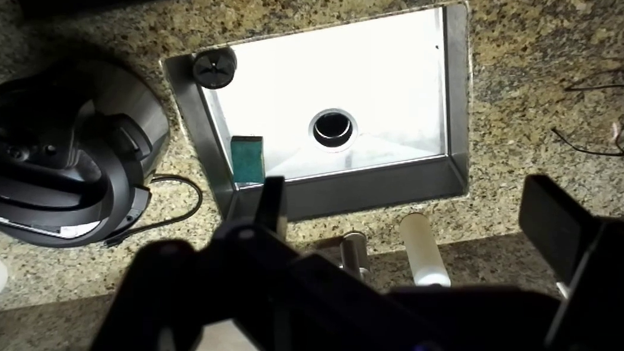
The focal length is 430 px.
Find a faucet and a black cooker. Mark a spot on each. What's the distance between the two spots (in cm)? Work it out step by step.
Faucet: at (355, 250), depth: about 68.4 cm
Black cooker: at (51, 174), depth: about 55.2 cm
Gap in the image plane: about 41.4 cm
Depth gap = 68.4 - 55.2 = 13.2 cm
Straight-line distance = sqrt(gap in the image plane^2 + depth gap^2) = sqrt(41.4^2 + 13.2^2) = 43.5 cm
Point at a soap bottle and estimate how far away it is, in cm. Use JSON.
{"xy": [423, 248], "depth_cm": 86.3}
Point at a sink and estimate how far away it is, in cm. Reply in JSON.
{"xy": [460, 103], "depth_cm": 87.5}
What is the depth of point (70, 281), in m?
0.981
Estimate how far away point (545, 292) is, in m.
0.843
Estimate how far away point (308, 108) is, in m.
1.004
